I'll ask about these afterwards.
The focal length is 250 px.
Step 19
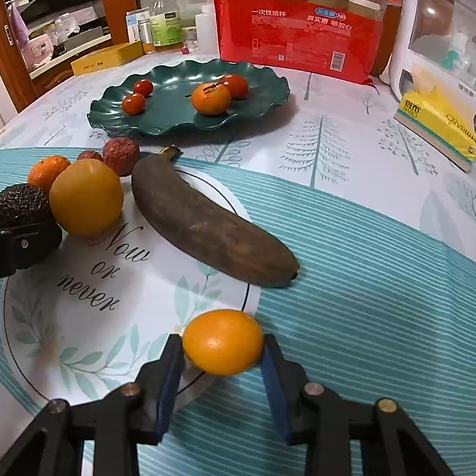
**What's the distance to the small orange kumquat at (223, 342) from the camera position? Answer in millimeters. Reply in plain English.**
Its depth is about 103 mm.

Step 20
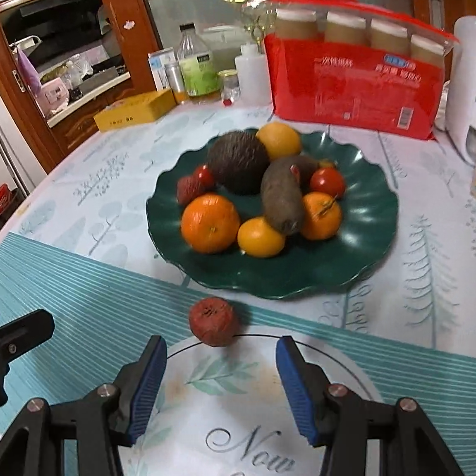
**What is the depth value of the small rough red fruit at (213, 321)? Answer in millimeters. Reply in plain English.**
155 mm from the camera.

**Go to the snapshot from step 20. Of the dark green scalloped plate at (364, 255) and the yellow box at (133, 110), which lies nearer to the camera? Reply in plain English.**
The dark green scalloped plate is closer to the camera.

